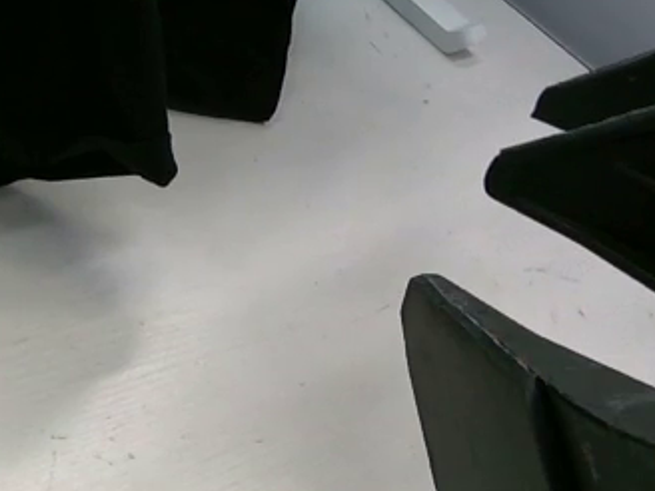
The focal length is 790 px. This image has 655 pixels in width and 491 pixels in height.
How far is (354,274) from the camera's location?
1.529 ft

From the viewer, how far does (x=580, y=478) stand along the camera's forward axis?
8.3 cm

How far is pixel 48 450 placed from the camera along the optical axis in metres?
0.337

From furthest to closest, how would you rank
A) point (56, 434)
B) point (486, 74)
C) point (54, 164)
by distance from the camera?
point (486, 74), point (54, 164), point (56, 434)

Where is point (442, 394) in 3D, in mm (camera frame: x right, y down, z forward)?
(18, 23, 130)

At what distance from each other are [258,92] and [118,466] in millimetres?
270

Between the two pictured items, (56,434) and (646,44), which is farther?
(646,44)

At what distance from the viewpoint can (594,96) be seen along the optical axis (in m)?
0.300

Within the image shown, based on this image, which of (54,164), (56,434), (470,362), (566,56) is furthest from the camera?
(566,56)

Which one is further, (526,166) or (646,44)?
(646,44)

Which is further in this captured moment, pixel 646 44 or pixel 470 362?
pixel 646 44

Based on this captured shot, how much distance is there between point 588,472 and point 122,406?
312mm

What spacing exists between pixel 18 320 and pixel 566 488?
1.105 ft

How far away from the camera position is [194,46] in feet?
1.685

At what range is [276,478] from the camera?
14.43 inches

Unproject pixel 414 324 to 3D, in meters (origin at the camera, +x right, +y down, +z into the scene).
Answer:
(0.015, 0.014, 0.147)

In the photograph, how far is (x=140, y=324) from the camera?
1.296 feet

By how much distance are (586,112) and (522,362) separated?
0.222 meters

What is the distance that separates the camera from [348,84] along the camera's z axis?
591 millimetres

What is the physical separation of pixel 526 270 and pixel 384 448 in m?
0.174

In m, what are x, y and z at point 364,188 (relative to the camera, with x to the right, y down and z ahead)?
(0.023, -0.038, 0.520)

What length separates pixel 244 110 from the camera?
0.517 metres

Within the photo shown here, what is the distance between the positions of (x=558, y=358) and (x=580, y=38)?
0.745m
